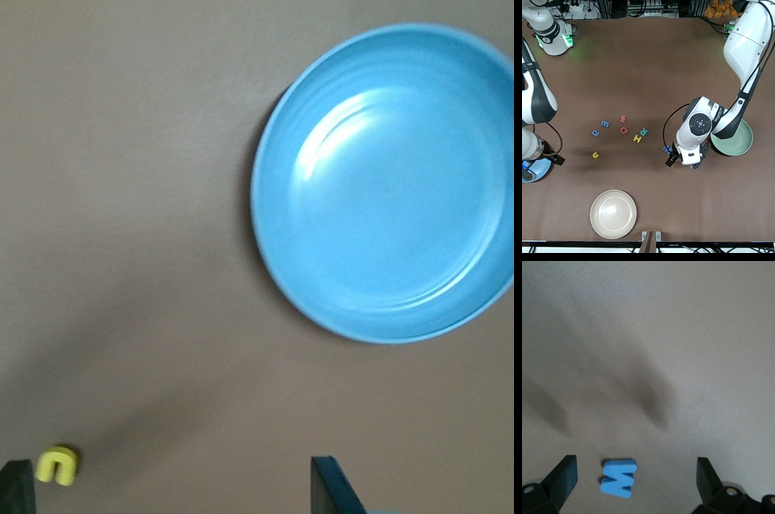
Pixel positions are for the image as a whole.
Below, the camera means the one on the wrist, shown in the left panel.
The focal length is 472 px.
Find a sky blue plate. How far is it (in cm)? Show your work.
Position in the image: (403, 183)
Edge pixels: (402, 25), (402, 343)
Size in pixels = 343 - 25 = 318 px
Real size: about 19.8 cm
Distance from the camera = focal length * real size / size in pixels = 472 * 19.8 / 318 = 29.4 cm
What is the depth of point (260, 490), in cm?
35.0
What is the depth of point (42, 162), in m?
0.298
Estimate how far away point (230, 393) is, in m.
0.335
